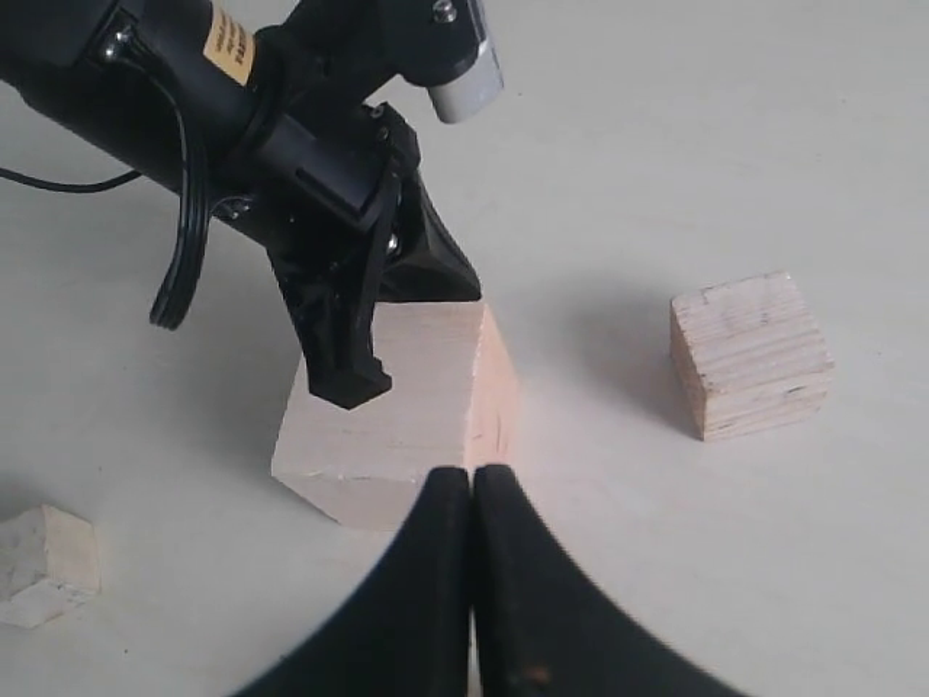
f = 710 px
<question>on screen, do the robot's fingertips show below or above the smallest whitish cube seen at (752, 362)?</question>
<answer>below</answer>
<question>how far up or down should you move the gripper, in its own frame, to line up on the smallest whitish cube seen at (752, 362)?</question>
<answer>44 millimetres down</answer>
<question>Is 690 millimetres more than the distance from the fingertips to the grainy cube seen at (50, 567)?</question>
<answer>yes</answer>
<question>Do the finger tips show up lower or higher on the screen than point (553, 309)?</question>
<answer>lower</answer>
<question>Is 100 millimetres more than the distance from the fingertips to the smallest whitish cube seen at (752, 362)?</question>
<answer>no</answer>
